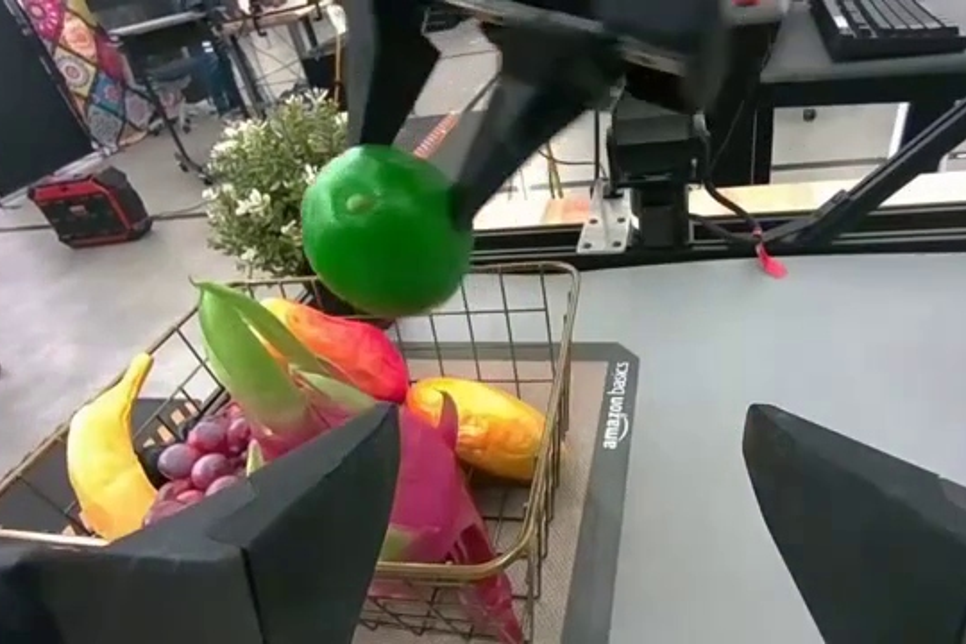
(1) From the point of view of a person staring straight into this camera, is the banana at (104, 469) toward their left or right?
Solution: Right
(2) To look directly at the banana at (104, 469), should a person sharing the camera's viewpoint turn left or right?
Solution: Left
